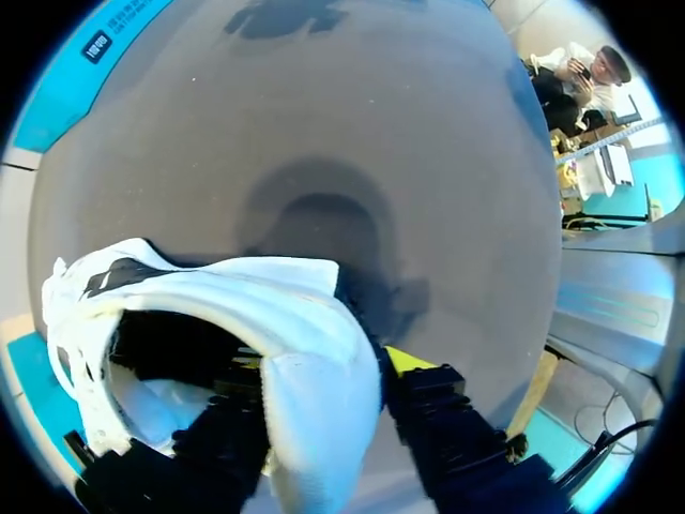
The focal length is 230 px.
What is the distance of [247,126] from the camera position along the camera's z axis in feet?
0.438

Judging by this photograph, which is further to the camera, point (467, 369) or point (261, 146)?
point (467, 369)

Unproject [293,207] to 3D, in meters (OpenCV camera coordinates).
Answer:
(-0.030, -0.035, 0.141)

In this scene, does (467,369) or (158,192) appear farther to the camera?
(467,369)

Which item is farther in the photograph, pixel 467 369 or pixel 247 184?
pixel 467 369

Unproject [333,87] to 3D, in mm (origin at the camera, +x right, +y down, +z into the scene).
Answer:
(-6, -134, 137)

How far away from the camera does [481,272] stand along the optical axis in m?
0.155

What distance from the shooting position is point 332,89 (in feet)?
0.448

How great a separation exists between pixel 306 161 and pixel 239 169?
47 millimetres

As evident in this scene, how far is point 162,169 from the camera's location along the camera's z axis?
128mm

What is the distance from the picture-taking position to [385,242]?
5.79 inches

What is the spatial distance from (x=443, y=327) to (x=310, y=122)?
179 mm

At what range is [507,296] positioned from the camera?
0.160m

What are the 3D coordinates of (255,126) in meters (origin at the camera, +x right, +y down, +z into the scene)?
(-0.062, -0.097, 0.134)

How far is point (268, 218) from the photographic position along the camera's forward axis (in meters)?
0.139

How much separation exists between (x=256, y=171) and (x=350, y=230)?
0.248ft

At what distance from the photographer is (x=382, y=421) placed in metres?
0.156

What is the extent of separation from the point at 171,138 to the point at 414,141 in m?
0.196

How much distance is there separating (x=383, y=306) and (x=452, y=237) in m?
0.071

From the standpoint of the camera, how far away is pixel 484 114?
0.148 metres

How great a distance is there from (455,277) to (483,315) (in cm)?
4.7
